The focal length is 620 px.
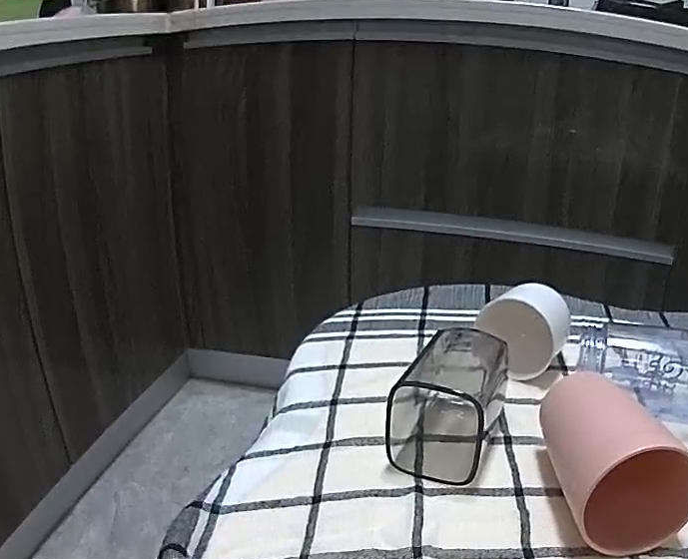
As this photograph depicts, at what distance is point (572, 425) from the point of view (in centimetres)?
32.1

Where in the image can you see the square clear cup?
(445, 408)

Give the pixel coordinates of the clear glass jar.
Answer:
(660, 378)

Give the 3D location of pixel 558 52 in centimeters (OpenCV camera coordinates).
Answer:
(33.6, -39.1, 93.1)

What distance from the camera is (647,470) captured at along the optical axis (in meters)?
0.298

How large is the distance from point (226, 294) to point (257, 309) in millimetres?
77

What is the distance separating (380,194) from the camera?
3.663ft

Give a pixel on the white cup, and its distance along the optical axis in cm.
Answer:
[527, 328], 45.2 cm

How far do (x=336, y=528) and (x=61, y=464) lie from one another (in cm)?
82.8

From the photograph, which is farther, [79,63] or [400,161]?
[400,161]

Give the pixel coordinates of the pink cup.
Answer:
(620,463)

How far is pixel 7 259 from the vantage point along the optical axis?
815mm

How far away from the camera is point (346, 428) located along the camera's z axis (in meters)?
0.411

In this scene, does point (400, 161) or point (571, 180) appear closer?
point (571, 180)

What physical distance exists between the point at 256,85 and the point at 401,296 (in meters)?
0.659

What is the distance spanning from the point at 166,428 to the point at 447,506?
3.350 ft

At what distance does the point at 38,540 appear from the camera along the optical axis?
89.3 cm

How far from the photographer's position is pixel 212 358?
1364 millimetres

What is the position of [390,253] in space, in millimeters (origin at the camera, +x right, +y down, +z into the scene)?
(87, -50, 1149)

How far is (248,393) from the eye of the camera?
135.3cm

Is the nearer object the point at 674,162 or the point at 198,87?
the point at 674,162
